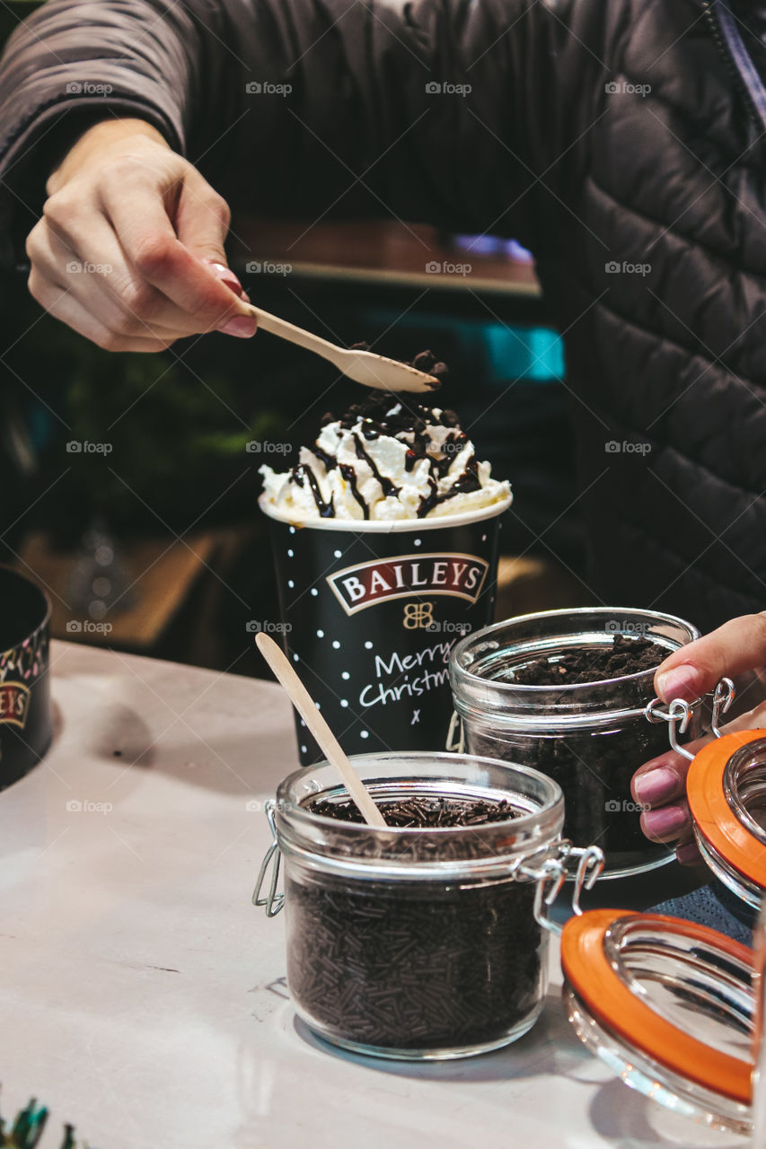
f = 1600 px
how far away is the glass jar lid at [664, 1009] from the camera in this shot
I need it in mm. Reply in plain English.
It's about 449 mm away.
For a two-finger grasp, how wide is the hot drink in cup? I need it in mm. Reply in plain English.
Approximately 89 mm.
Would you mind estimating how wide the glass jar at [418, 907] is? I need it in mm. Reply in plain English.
Somewhere near 95 mm.
